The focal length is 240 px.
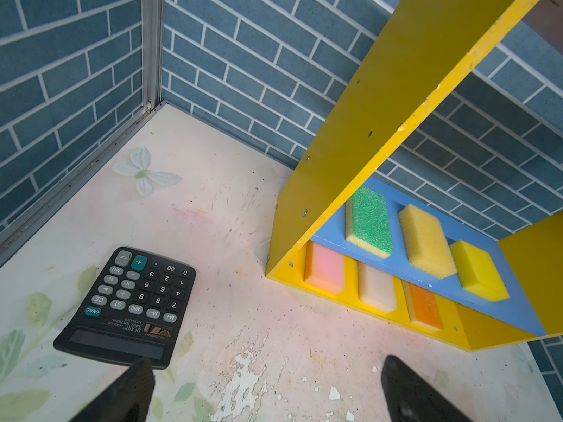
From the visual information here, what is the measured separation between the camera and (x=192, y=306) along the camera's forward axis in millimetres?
339

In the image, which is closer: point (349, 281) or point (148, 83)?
point (349, 281)

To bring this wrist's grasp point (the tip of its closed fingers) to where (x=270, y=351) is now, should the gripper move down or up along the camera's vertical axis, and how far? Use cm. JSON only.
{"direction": "down", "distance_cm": 14.7}

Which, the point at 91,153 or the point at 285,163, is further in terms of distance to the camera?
the point at 285,163

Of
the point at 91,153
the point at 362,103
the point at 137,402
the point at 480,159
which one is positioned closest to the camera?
the point at 137,402

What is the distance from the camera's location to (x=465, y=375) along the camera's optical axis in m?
0.507

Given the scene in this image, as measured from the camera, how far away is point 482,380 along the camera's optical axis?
0.521 metres

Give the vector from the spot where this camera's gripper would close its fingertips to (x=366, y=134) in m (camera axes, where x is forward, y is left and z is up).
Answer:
(0.179, -0.097, 0.133)

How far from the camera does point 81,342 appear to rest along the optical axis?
23.3 cm

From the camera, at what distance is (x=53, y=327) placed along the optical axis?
10.03 inches

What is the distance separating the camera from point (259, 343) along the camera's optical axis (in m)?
0.352

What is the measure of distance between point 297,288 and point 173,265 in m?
0.222

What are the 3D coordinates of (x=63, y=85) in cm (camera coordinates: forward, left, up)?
(34.7, 32.6, 17.5)

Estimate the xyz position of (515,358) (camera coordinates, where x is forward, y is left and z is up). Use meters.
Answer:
(0.616, -0.590, -0.348)

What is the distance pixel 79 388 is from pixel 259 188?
424 millimetres

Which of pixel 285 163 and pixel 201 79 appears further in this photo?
pixel 285 163

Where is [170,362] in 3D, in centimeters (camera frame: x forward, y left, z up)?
(28.8, 14.5, -18.5)

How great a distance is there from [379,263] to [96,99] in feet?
1.817

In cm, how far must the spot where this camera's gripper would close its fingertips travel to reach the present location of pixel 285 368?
31.0

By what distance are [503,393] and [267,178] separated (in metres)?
0.691

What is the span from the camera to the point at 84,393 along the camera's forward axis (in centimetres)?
23.5

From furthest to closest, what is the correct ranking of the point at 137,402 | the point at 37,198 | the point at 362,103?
the point at 37,198, the point at 362,103, the point at 137,402

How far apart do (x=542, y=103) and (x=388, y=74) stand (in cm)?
46.1

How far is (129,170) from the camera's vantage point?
426 mm

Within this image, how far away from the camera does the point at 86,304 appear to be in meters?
0.265

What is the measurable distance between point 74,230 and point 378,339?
55.2 centimetres

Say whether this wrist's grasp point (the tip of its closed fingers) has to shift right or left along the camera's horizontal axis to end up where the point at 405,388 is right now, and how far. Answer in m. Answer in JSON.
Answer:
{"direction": "right", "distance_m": 0.047}
